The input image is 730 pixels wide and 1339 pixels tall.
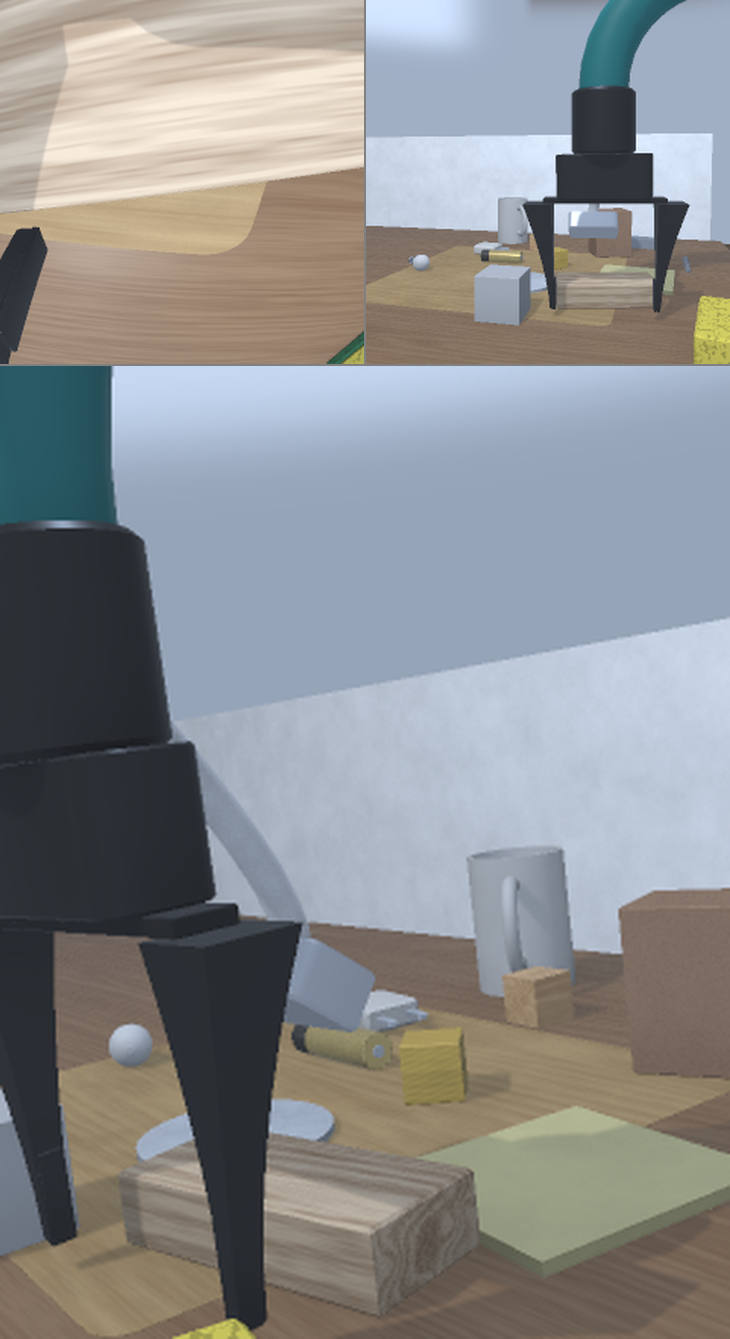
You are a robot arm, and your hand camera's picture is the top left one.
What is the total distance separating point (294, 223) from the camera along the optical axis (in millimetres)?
113

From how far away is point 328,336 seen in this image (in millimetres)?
163

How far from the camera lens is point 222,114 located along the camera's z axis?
0.057m

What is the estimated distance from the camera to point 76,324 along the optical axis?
5.94 inches

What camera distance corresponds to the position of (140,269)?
12.5cm
